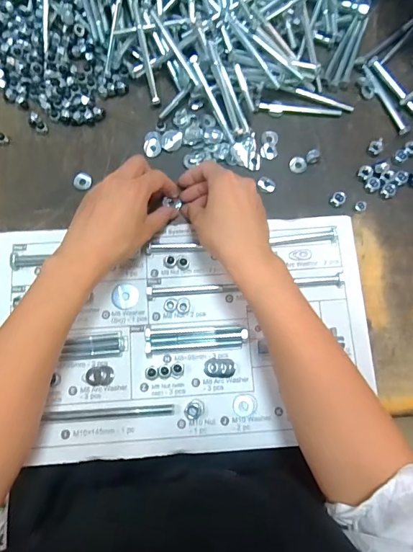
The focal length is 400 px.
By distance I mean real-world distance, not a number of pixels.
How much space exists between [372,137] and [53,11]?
1.338ft

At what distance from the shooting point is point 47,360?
35.4 centimetres

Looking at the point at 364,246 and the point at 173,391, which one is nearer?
the point at 173,391

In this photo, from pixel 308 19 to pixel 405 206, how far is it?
24.5 centimetres

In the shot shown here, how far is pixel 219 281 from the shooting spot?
44.2 cm

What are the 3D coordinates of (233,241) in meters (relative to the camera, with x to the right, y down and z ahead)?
(0.025, -0.031, 0.368)

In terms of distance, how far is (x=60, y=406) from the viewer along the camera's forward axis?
1.346 feet

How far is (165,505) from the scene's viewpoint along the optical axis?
34.2 centimetres

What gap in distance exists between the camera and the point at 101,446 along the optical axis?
40.3 centimetres

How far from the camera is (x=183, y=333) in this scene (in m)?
0.430

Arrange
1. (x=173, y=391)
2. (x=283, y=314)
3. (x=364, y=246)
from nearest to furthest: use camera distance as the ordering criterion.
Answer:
(x=283, y=314)
(x=173, y=391)
(x=364, y=246)

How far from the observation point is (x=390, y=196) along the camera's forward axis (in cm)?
46.7

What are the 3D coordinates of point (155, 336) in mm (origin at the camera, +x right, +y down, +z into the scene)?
(-54, 63, 423)

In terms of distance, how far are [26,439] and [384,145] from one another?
48.6 centimetres

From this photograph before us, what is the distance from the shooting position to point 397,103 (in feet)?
1.589

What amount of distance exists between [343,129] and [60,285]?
14.52 inches

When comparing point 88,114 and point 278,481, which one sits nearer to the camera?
point 278,481

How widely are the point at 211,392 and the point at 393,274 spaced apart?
0.241 m

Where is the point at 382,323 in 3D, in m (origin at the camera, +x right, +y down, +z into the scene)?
(0.191, 0.051, 0.438)

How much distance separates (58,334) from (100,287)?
0.090 meters

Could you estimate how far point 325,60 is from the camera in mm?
503

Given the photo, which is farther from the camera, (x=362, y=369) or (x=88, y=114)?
(x=88, y=114)

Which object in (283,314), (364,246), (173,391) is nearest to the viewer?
(283,314)
